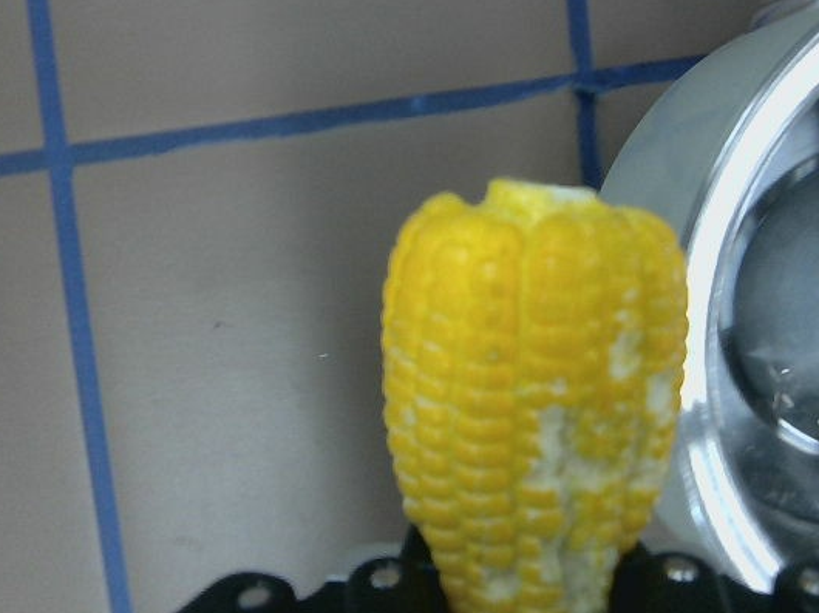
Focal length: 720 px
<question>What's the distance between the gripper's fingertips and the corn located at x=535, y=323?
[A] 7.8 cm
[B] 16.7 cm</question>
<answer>A</answer>
